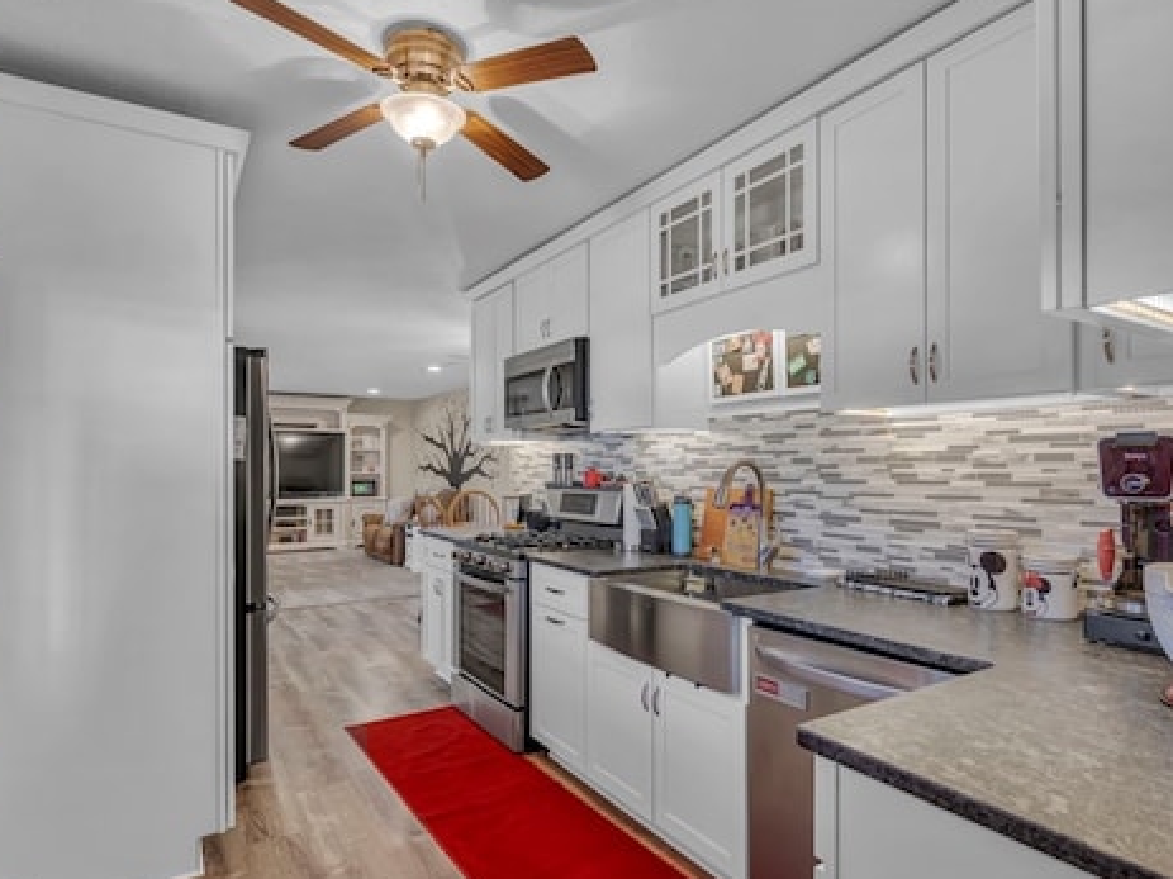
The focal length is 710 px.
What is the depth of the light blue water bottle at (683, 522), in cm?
315.4
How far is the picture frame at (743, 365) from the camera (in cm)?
274.8
